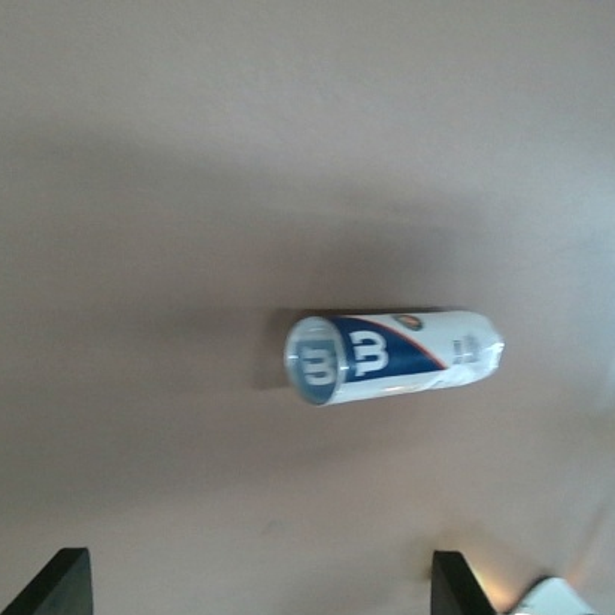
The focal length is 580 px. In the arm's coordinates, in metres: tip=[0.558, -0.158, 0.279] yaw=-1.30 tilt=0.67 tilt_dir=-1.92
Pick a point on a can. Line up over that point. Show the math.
Can: at (344, 358)
Going straight down, the gripper lands at: (46, 301)
Offset right in the picture ~ 0.200 m
Offset up in the picture ~ -0.071 m
Picture right, in the arm's axes = (cos(yaw), sin(yaw)) = (cos(-1.30), sin(-1.30)) = (0.267, -0.964)
Picture up, in the arm's axes = (-sin(yaw), cos(yaw)) = (0.964, 0.267)
Move = offset right * picture right + offset up * picture up = 0.200 * (0.267, -0.964) + (-0.071) * (0.964, 0.267) = (-0.015, -0.212) m
Goal = tip + move = (0.558, -0.158) + (-0.015, -0.212) = (0.543, -0.370) m
Distance to move = sqrt((-0.015)**2 + (-0.212)**2) = 0.213 m
Already lined up (within 0.02 m)? 0.213 >= 0.02, so no
